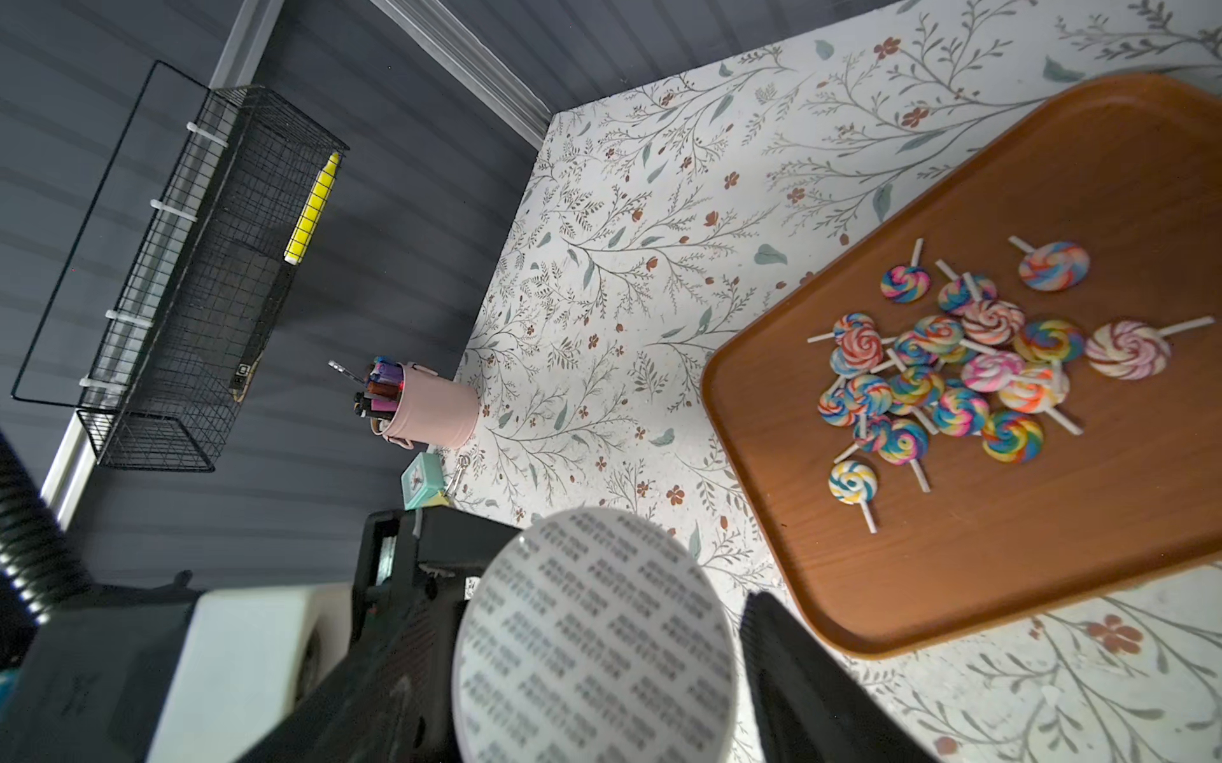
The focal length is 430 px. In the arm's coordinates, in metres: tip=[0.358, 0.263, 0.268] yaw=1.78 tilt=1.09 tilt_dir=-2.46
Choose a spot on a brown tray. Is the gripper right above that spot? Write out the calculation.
Brown tray: pixel (1092, 504)
Where the gripper would land: (860, 607)
Offset right in the image ~ 0.113 m
Offset up in the image ~ 0.044 m
Image right, in the arm's axes = (cos(yaw), sin(yaw)) = (cos(1.78), sin(1.78)) = (-0.208, 0.978)
Image up, in the arm's axes = (-sin(yaw), cos(yaw)) = (-0.978, -0.208)
Move = offset right * image right + offset up * image up = 0.113 * (-0.208, 0.978) + 0.044 * (-0.978, -0.208) = (-0.067, 0.101) m
New position = tip + move = (0.358, 0.263) + (-0.067, 0.101) = (0.291, 0.364) m
Distance to move = sqrt((-0.067)**2 + 0.101**2) = 0.121 m
Lined up (within 0.02 m)? 0.121 >= 0.02, so no
